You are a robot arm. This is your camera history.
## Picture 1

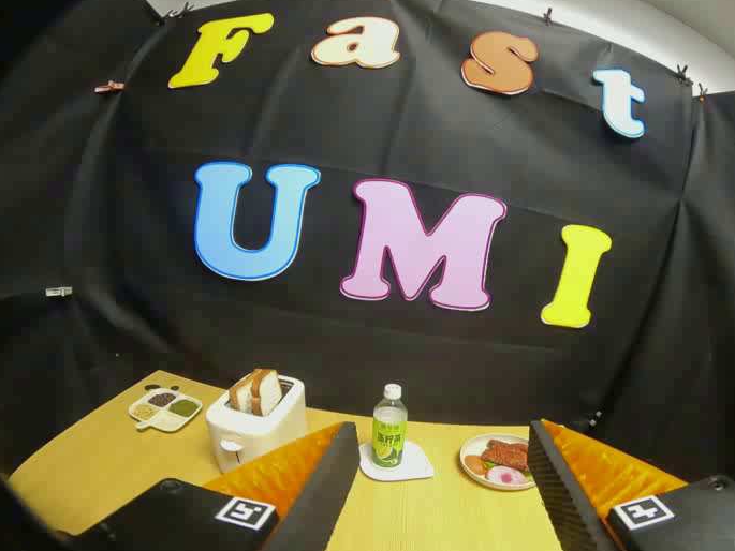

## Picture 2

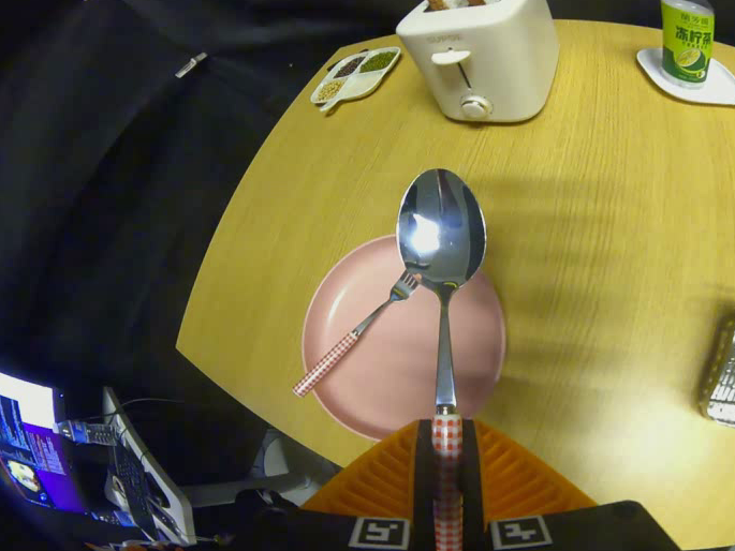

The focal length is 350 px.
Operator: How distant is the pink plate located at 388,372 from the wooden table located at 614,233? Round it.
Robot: About 24 cm apart.
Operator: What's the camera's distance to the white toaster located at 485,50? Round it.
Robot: Around 23 cm.
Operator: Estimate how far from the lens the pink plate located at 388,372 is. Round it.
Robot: The depth is 31 cm.
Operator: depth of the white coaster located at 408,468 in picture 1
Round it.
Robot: 57 cm.
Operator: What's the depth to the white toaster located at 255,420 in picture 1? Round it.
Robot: Estimated at 48 cm.
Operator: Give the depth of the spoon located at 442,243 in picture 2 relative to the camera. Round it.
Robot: It's about 17 cm away.
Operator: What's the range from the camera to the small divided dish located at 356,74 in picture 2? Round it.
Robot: Looks like 53 cm.
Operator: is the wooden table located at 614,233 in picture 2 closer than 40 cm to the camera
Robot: Yes
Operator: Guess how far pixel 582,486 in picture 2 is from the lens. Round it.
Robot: 18 cm, roughly.
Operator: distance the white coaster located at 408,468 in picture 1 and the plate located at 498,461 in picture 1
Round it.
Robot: About 17 cm apart.
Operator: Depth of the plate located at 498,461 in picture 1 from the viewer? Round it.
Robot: 54 cm from the camera.
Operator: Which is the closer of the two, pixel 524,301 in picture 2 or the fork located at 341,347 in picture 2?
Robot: Going with pixel 524,301 in picture 2.
